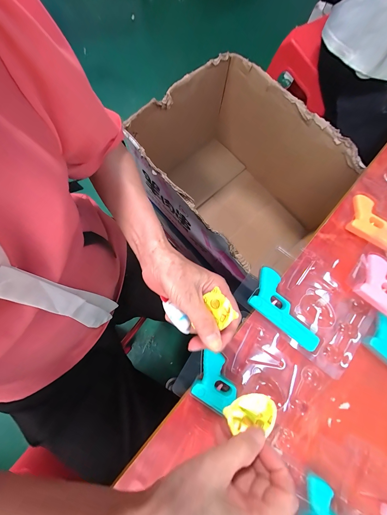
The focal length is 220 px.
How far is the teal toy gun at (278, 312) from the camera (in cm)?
31.0
